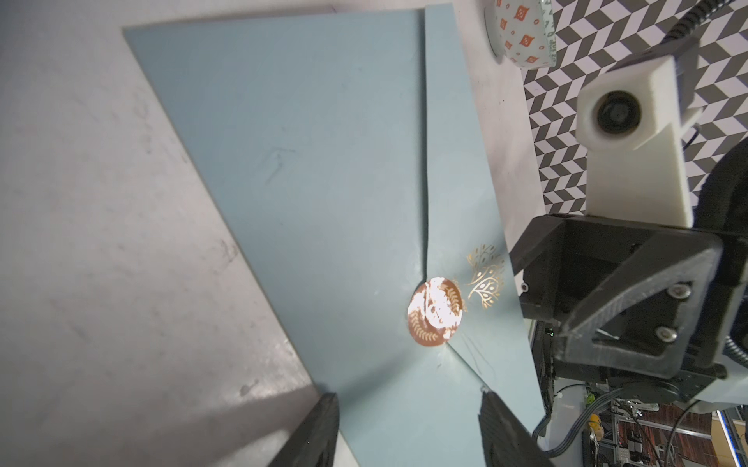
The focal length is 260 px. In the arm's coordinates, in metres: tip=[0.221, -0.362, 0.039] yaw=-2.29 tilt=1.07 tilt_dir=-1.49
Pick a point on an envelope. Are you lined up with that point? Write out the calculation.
Envelope: pixel (323, 162)
Where the gripper would land if lowered vertically: (358, 389)
Error right in the image: about -0.033 m
Error up in the image: about 0.076 m
Image right, in the arm's axes = (cos(yaw), sin(yaw)) = (cos(-2.29), sin(-2.29)) = (-0.659, -0.752)
Image up, in the arm's axes = (-sin(yaw), cos(yaw)) = (0.752, -0.659)
Move = error right * image right + error up * image up = -0.033 * (-0.659, -0.752) + 0.076 * (0.752, -0.659) = (0.079, -0.025) m
New position = tip + move = (0.221, -0.362) + (0.079, -0.025) = (0.300, -0.387) m
Distance to move = sqrt(0.079^2 + (-0.025)^2) = 0.083 m
Lined up (within 0.02 m)? 0.083 >= 0.02, so no
